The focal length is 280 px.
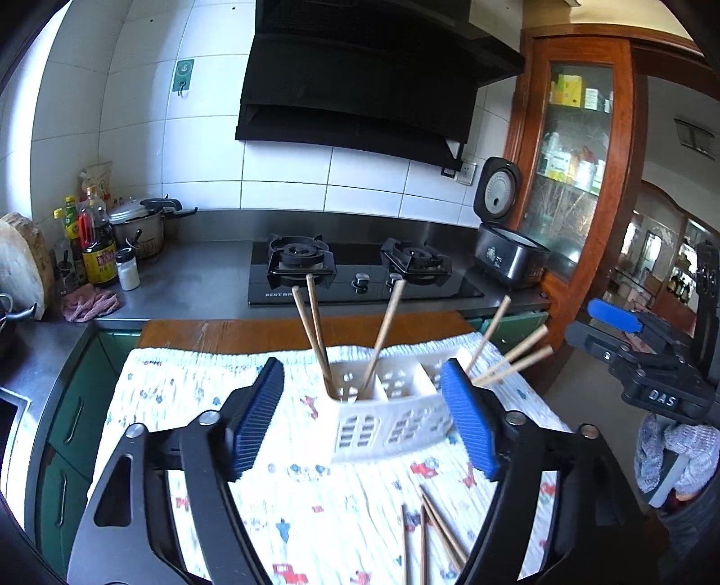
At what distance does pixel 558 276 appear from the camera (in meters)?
0.964

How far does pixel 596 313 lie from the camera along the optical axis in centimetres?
18.9

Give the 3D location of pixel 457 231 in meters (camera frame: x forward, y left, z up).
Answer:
(1.279, -0.462, 0.290)

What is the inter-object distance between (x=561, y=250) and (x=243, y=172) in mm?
1354

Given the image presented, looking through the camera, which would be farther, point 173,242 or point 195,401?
point 173,242

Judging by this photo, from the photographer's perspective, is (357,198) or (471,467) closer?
(471,467)

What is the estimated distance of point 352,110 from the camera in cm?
80.9

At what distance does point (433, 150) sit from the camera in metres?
1.001

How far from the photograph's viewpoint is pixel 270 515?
0.231 m

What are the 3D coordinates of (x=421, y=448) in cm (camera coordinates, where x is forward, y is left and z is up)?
(35.2, -8.6, -23.0)

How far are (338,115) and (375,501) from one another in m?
1.054

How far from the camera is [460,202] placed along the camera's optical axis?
1230mm

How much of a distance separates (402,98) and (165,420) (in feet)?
3.691

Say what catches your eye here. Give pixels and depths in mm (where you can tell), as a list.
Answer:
- wooden cabinet (581, 180): 842 mm
- pot (135, 225)
- rice cooker (509, 248): 947 mm
- patterned cloth (203, 405)
- gas hob (356, 275): 803 mm
- white slotted utensil holder (387, 419): 278 mm

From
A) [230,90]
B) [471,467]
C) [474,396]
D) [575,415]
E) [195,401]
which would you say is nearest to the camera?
[474,396]

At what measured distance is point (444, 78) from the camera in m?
0.812

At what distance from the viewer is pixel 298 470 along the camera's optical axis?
0.297 m

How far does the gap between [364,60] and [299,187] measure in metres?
0.548
